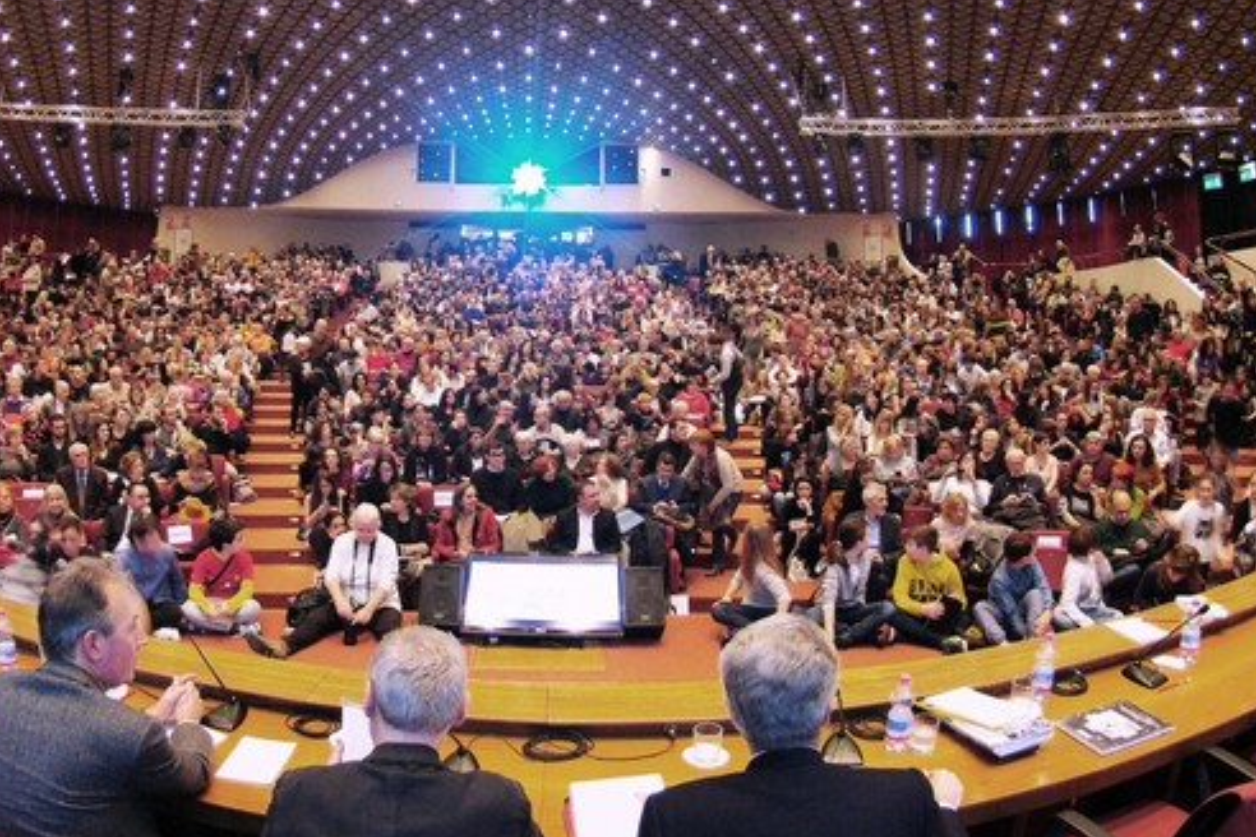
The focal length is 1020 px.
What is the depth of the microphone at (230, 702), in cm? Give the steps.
Opposite edges: (186, 635), (246, 716)
Physical size across the view ≈ 33.1 cm
Size in pixels = √((246 − 186)² + (716 − 635)²) = 101 px
Distance from the camera = focal length × physical size / size in pixels = 1020 × 33.1 / 101 = 334.3 cm
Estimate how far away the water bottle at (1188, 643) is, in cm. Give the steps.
Opposite edges: (1194, 614), (1187, 667)
Physical size across the view ≈ 21.2 cm
Size in pixels = √((1194 − 1187)² + (667 − 614)²) = 53 px
Distance from the camera = focal length × physical size / size in pixels = 1020 × 21.2 / 53 = 408.0 cm
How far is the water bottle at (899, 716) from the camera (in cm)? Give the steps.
Opposite edges: (901, 674), (901, 750)
Physical size across the view ≈ 23.9 cm
Size in pixels = 750 − 674 = 76 px
Distance from the camera = focal length × physical size / size in pixels = 1020 × 23.9 / 76 = 320.8 cm
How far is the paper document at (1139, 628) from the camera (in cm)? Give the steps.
Opposite edges: (1103, 624), (1167, 633)
Physical size across the view ≈ 27.2 cm
Size in pixels = √((1167 − 1103)² + (633 − 624)²) = 65 px
Distance from the camera = focal length × physical size / size in pixels = 1020 × 27.2 / 65 = 426.8 cm
